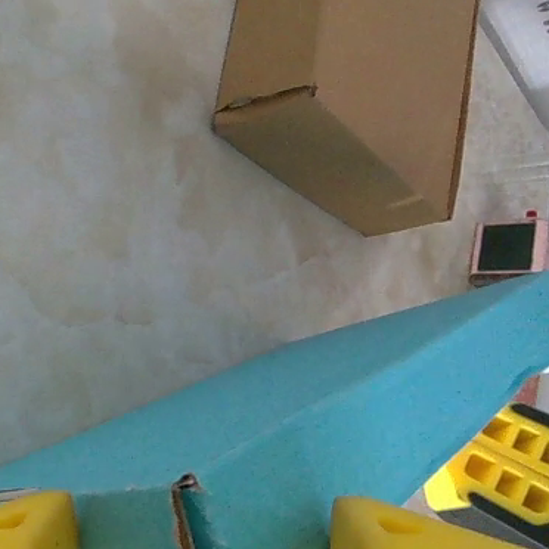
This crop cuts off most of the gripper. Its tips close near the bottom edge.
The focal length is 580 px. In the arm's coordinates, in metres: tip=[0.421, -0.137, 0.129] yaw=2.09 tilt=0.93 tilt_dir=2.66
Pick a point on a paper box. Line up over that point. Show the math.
Paper box: at (204, 490)
Going straight down, the gripper lands at: (201, 523)
Offset right in the image ≈ -0.007 m
Offset up in the image ≈ 0.008 m
Image right, in the arm's axes = (cos(yaw), sin(yaw)) = (cos(2.09), sin(2.09)) = (-0.496, 0.868)
Image up, in the arm's axes = (-sin(yaw), cos(yaw)) = (-0.868, -0.496)
Move = offset right × image right + offset up × image up = -0.007 × (-0.496, 0.868) + 0.008 × (-0.868, -0.496) = (-0.003, -0.010) m
Target = tip + move = (0.421, -0.137) + (-0.003, -0.010) = (0.418, -0.147) m
Distance to move = √((-0.003)² + (-0.010)²) = 0.010 m
Lined up to begin with (within 0.02 m)? 0.010 < 0.02, so yes
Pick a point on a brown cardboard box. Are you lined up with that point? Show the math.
Brown cardboard box: at (343, 99)
Going straight down, the gripper lands at: (201, 523)
Offset right in the image ≈ 0.148 m
Offset up in the image ≈ 0.123 m
Image right, in the arm's axes = (cos(yaw), sin(yaw)) = (cos(2.09), sin(2.09)) = (-0.496, 0.868)
Image up, in the arm's axes = (-sin(yaw), cos(yaw)) = (-0.868, -0.496)
Move = offset right × image right + offset up × image up = 0.148 × (-0.496, 0.868) + 0.123 × (-0.868, -0.496) = (-0.180, 0.067) m
Target = tip + move = (0.421, -0.137) + (-0.180, 0.067) = (0.241, -0.070) m
Distance to move = √((-0.180)² + 0.067²) = 0.192 m
Lined up (within 0.02 m)? 0.192 ≥ 0.02, so no
